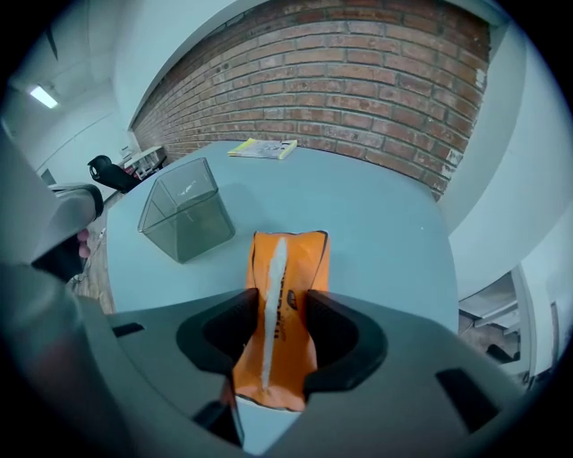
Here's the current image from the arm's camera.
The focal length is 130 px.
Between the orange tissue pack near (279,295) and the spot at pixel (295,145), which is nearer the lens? The orange tissue pack near (279,295).
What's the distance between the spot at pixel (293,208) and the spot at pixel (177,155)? About 72.9 in.
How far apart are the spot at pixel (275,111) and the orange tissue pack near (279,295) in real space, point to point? About 28.1 in.
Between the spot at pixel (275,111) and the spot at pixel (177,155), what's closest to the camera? The spot at pixel (275,111).
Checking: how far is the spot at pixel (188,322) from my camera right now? About 1.4 in.
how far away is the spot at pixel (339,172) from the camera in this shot About 15.8 in.
